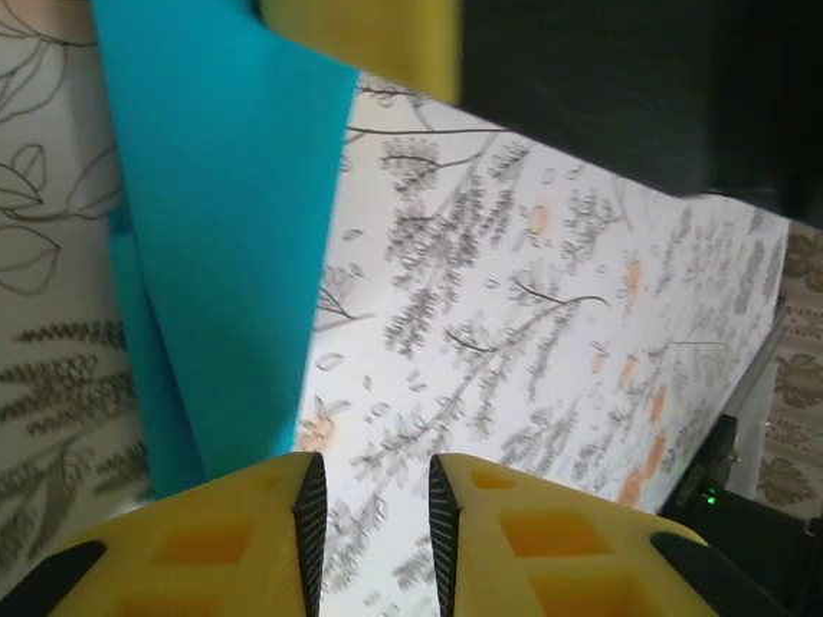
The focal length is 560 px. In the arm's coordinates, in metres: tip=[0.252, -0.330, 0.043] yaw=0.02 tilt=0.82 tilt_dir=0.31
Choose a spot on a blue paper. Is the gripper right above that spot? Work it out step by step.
Blue paper: at (229, 114)
Where the gripper would land: (297, 433)
Gap right in the image ~ -0.009 m
Gap up in the image ~ 0.059 m
Image right, in the arm's axes = (cos(yaw), sin(yaw)) = (cos(0.02), sin(0.02)) = (1.000, 0.020)
Image up, in the arm's axes = (-sin(yaw), cos(yaw)) = (-0.020, 1.000)
Move = gap right * image right + gap up * image up = -0.009 * (1.000, 0.020) + 0.059 * (-0.020, 1.000) = (-0.010, 0.059) m
Target = tip + move = (0.252, -0.330) + (-0.010, 0.059) = (0.242, -0.271) m
Distance to move = sqrt((-0.010)**2 + 0.059**2) = 0.060 m
Lined up (within 0.02 m)? 0.060 >= 0.02, so no
